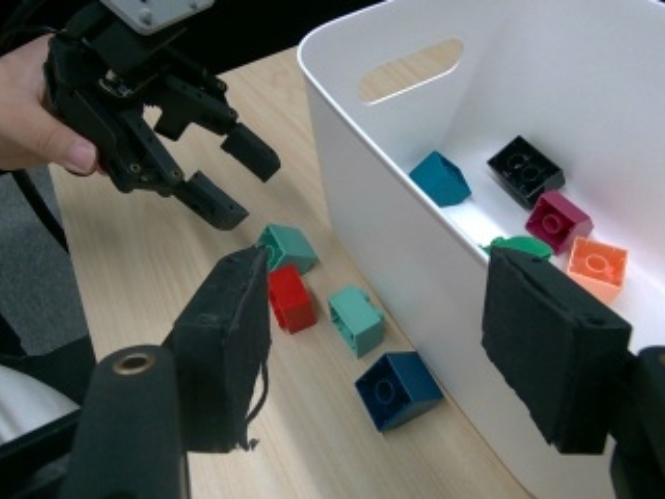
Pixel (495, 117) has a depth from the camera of 348 mm.
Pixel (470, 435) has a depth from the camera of 251 mm.
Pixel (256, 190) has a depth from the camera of 386 mm.
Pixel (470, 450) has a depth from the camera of 246 mm.
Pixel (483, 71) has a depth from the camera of 324 mm.
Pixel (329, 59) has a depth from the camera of 256 mm.
